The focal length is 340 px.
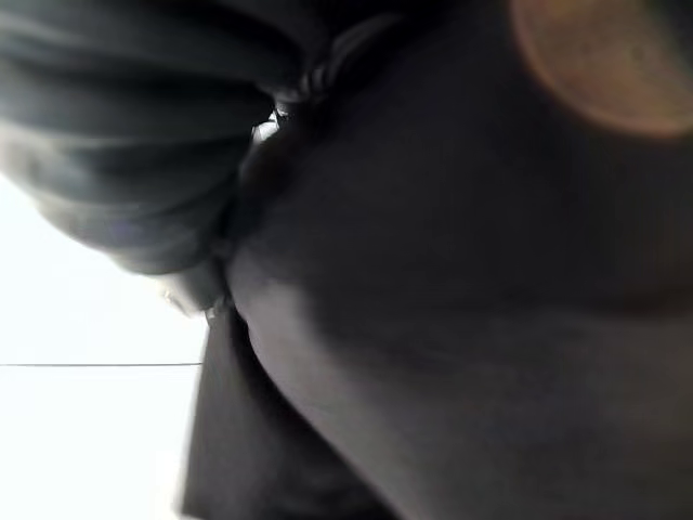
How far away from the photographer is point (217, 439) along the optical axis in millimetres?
97

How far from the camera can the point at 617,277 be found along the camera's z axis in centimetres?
6.2

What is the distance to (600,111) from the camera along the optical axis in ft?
0.208

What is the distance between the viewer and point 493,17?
65 millimetres

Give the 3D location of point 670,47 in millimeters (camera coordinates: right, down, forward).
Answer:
(66, -44, 64)

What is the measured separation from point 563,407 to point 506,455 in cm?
1.5

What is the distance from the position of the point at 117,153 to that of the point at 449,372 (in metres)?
0.069

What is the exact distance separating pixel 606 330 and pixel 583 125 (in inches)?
1.51

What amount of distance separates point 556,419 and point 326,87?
0.082 meters

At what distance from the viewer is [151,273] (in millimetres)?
77

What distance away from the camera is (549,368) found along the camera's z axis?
64 mm

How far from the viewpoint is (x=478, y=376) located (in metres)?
0.067

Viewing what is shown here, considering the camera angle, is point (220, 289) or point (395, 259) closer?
point (395, 259)

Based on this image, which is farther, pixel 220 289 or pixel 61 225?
pixel 220 289

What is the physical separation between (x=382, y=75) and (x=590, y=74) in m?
0.039

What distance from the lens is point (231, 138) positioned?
0.060 m

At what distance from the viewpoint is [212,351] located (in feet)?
0.322

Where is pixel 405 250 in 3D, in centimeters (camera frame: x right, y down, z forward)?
(1.5, -0.5, 6.8)

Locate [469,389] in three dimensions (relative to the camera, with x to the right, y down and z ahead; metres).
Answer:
(0.027, 0.022, 0.067)
